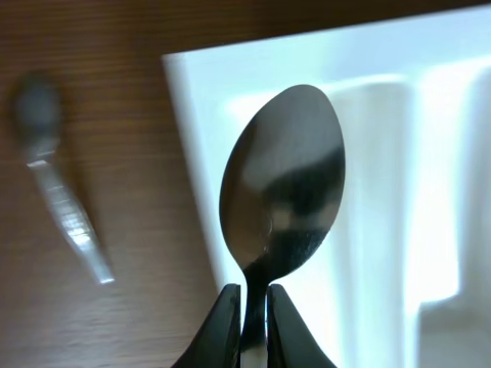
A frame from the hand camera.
(1) how big is the shiny metal handle @ (64, 205) lengthwise
(A) 5 centimetres (B) 16 centimetres (C) 9 centimetres (D) 31 centimetres
Solution: C
(2) From this vantage point, how far off is the spoon @ (37, 105)?
(A) 18 centimetres (B) 12 centimetres (C) 26 centimetres (D) 8 centimetres
Solution: A
(3) will need to grip the shiny metal handle @ (64, 205), how wide is it
Roughly is fine.
Solution: 2 centimetres.
